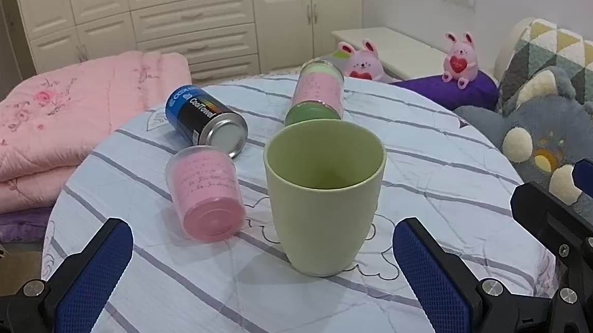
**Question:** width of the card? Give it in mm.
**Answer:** This photo doesn't show any card.

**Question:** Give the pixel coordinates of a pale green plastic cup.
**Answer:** (325, 195)

